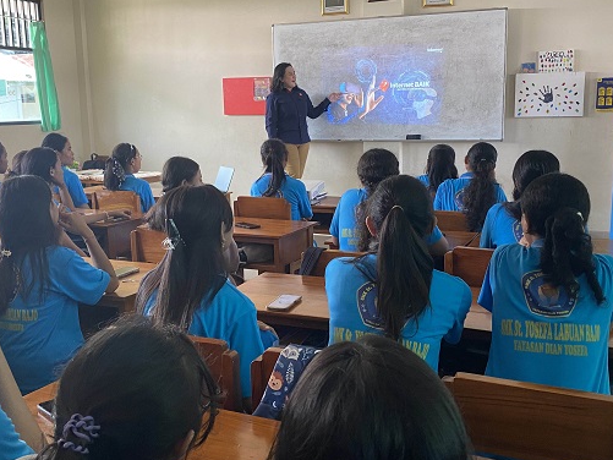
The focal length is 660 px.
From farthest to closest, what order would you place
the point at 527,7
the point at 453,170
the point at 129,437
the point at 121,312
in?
the point at 527,7 > the point at 453,170 > the point at 121,312 > the point at 129,437

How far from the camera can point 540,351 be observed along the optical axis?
1.90m

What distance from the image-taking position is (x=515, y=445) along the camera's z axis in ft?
4.41

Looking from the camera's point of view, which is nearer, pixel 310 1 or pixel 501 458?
pixel 501 458

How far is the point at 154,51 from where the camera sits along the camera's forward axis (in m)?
7.63

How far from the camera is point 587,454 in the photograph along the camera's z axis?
127 centimetres

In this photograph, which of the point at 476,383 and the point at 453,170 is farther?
the point at 453,170

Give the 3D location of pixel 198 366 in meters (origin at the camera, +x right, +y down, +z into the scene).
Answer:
(-0.16, 0.21, 1.01)

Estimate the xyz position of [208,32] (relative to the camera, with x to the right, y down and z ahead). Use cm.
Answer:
(-108, -218, 728)

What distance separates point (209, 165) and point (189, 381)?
670 centimetres

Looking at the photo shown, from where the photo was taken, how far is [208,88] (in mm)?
7405

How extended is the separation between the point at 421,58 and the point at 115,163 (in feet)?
10.2

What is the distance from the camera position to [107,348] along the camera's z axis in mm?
927

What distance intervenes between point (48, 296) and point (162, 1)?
19.7 feet

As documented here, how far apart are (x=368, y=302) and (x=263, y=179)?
2824mm

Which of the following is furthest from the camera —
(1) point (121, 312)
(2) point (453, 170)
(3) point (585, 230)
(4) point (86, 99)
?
(4) point (86, 99)

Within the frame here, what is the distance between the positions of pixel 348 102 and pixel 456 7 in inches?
53.5

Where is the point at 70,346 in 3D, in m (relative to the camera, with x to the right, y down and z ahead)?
(-0.80, 0.40, 2.25)

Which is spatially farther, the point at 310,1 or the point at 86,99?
the point at 86,99

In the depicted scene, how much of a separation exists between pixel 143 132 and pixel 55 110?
102cm

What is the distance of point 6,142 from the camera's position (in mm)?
7238

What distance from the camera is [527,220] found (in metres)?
1.98

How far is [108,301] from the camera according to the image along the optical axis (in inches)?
104
